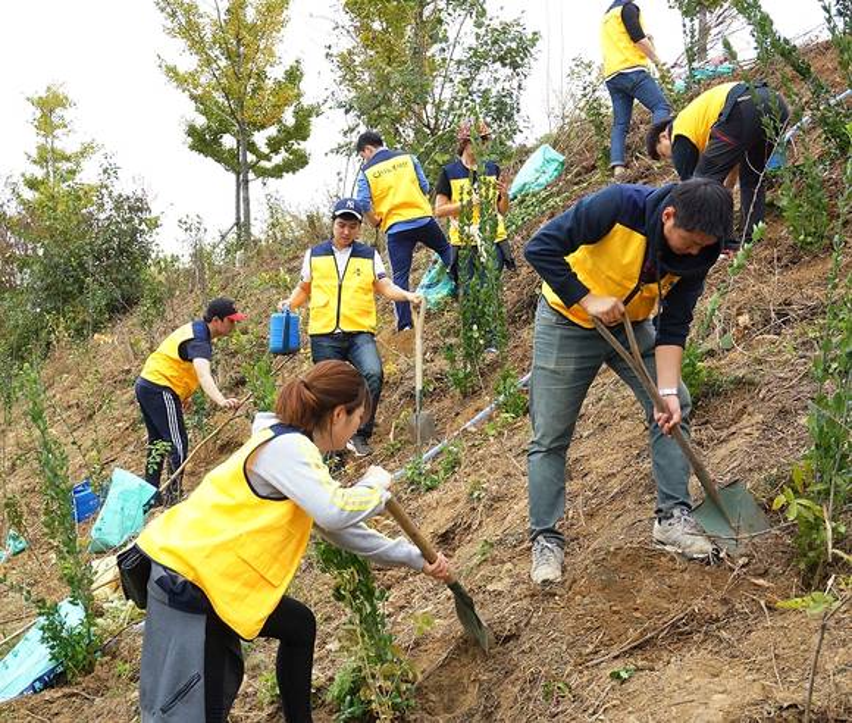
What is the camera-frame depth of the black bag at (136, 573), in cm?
284.4
